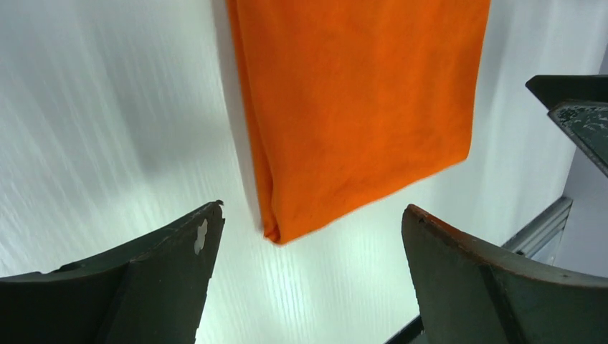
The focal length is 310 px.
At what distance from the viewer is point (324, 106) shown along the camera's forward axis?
19.6 centimetres

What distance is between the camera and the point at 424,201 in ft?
1.084

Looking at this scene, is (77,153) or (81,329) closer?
(81,329)

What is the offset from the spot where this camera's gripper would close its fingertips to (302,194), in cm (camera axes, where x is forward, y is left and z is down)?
(5.8, 0.5, -0.4)

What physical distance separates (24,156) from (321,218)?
168mm

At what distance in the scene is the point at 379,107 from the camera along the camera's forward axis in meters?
0.234

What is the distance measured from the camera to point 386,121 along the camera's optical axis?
0.244 m

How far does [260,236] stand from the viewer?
0.222 m

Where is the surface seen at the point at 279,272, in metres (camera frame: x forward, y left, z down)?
(0.244, 0.024, 0.079)

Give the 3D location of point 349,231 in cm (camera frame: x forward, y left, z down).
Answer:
(27.6, -3.6, 5.3)

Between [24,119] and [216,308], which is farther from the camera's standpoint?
[216,308]

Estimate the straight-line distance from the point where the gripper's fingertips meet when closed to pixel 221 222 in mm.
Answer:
43

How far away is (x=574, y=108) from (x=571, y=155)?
19.09 inches

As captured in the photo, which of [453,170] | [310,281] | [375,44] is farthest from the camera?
[453,170]

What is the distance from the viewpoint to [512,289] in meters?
0.066

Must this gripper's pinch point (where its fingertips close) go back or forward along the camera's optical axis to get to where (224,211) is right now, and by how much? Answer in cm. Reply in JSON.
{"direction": "forward", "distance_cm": 5.0}

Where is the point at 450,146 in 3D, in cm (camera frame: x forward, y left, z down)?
(29.6, -13.6, -2.4)

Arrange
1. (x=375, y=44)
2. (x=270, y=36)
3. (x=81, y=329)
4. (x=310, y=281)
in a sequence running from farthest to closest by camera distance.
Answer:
(x=310, y=281), (x=375, y=44), (x=270, y=36), (x=81, y=329)

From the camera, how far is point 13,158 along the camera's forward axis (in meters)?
0.133

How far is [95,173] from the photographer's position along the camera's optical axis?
0.499 feet

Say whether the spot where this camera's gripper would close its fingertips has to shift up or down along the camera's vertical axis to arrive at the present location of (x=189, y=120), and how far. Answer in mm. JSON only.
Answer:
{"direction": "up", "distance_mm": 48}

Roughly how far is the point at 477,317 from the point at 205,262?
0.323 ft

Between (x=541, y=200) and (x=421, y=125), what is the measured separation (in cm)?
43.8

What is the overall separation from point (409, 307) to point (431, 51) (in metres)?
0.308

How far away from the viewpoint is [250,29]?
16.3 centimetres

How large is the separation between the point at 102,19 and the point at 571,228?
89.7 centimetres

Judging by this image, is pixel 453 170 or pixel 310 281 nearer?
pixel 310 281
